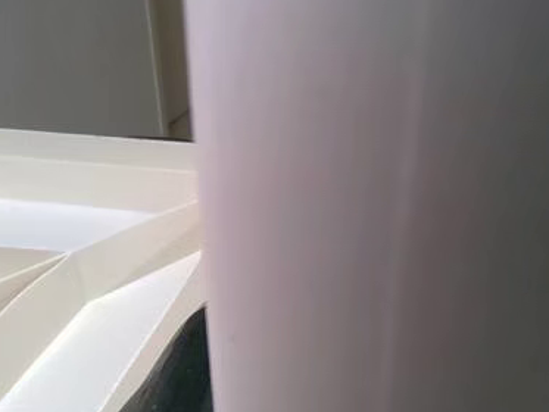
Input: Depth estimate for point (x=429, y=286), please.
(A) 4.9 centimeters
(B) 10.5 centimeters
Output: (A)
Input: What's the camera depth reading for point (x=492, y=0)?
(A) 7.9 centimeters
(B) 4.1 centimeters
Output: (B)
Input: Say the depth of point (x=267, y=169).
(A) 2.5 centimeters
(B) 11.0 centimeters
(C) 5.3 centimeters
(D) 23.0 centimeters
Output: (C)
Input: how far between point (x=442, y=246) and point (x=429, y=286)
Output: 0.4 centimeters
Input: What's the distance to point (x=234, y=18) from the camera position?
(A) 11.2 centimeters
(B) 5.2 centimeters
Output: (B)
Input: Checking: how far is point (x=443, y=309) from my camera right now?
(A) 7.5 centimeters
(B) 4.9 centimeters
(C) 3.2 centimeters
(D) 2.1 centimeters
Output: (B)
